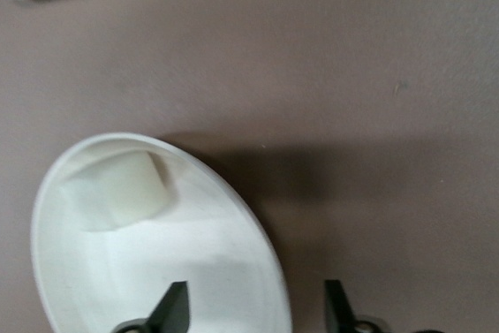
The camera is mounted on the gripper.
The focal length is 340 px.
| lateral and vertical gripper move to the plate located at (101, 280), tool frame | 11.3cm left; 2.5cm down |
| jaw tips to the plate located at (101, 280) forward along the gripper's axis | 7.2cm |
